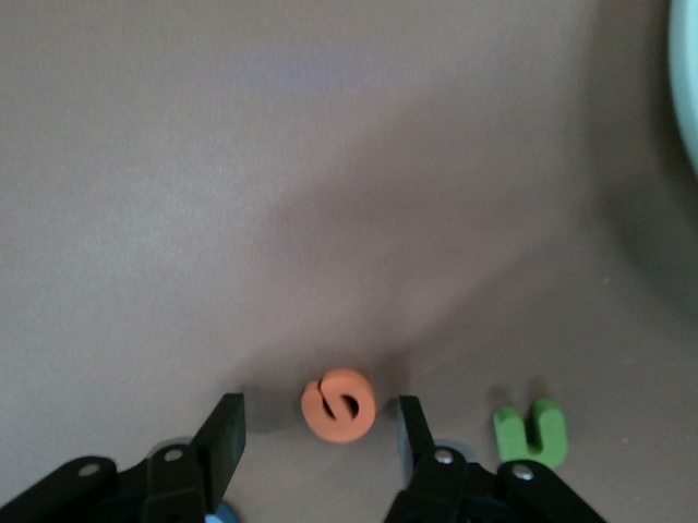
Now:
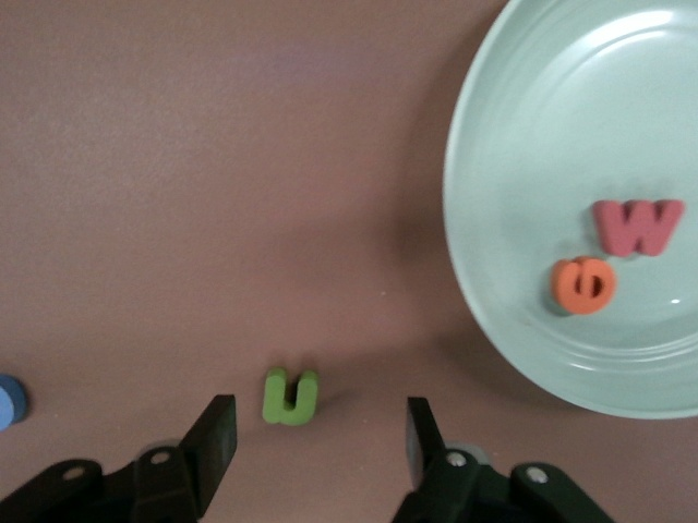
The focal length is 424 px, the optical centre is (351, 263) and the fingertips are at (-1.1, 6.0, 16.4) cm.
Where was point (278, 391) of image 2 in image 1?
[517, 436]
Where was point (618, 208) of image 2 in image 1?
out of view
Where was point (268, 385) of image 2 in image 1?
[501, 430]
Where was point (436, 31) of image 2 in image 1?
out of view
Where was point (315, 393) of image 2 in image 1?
[563, 425]
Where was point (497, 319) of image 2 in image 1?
out of view
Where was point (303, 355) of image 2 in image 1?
[528, 382]
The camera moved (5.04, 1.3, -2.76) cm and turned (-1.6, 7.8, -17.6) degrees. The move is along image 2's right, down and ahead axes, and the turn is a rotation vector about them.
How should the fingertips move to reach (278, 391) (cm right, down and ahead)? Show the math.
In image 1: (517, 436)
Lens distortion: small
With the camera's turn undone = (517, 436) rotated by (1.6, -7.8, 17.6) degrees = (398, 448)
Shift in x = 398 - 278 = 120 px
Pixels from centre = 398 - 351 = 47 px
Depth = (focal length · move right - pixels from centre · move ahead) / shift = (424 · 5.04 - 47 · (-2.76)) / 120 = (2136.96 - (-129.72)) / 120 = 2266.68 / 120 = 18.9 cm
Right of the camera = (x - centre x) · depth / focal length = (278 - 351) · 18.9 / 424 = -3.3 cm
Down from the camera = (y - centre y) · depth / focal length = (391 - 263) · 18.9 / 424 = 5.7 cm
Offset = (right, down, depth) - fingertips = (-3.3, 5.7, 18.9) - (-1.1, 6.0, 16.4) = (-2.2, -0.3, 2.5) cm
If I closed now, would that point be between the fingertips? no
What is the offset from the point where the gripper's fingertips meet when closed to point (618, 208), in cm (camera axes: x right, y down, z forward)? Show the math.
In image 1: out of view, so can't triangulate
Estimated depth ≈ 17.5 cm
Right of the camera ≈ 11.2 cm
Down from the camera ≈ -2.3 cm
Offset = (right, down, depth) - fingertips = (11.2, -2.3, 17.5) - (-1.1, 6.0, 16.4) = (12.3, -8.3, 1.1) cm
If I closed now, would that point be between the fingertips? no
